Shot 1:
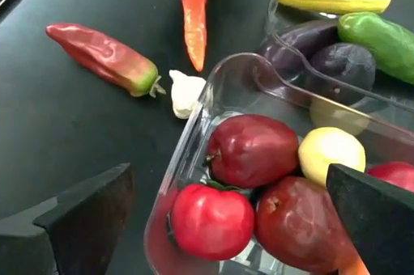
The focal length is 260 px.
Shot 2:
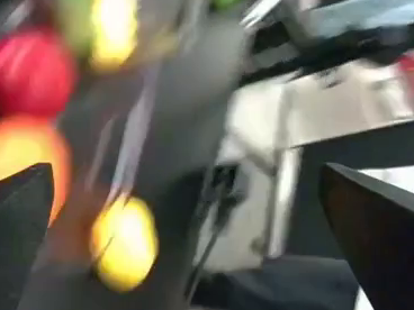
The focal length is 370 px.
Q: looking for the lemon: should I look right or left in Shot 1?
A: right
